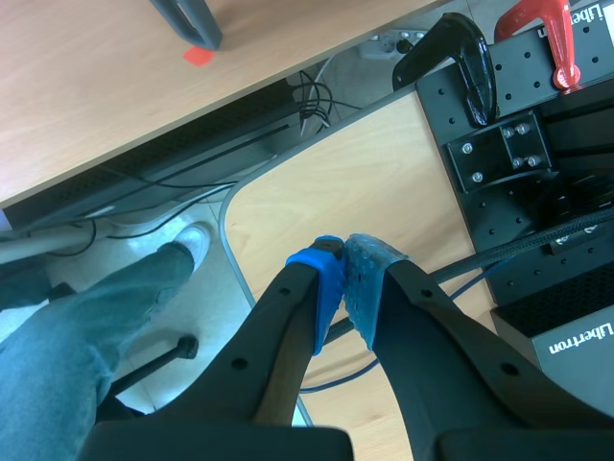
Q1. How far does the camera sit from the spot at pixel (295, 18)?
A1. 371 mm

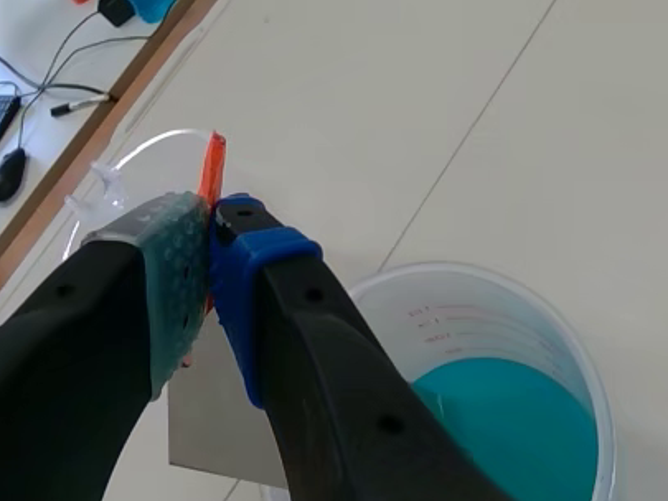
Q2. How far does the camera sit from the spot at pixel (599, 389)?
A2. 166 mm

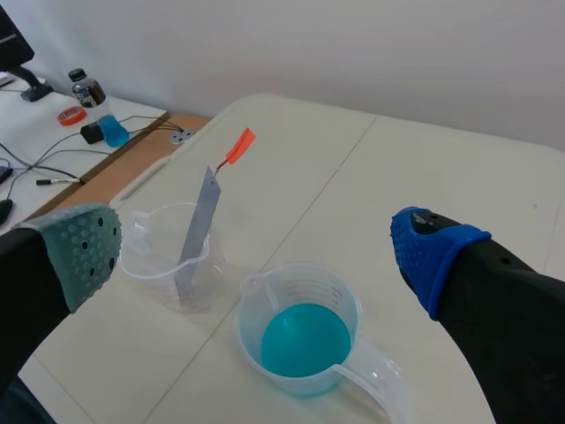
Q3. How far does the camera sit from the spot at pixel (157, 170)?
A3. 560 mm

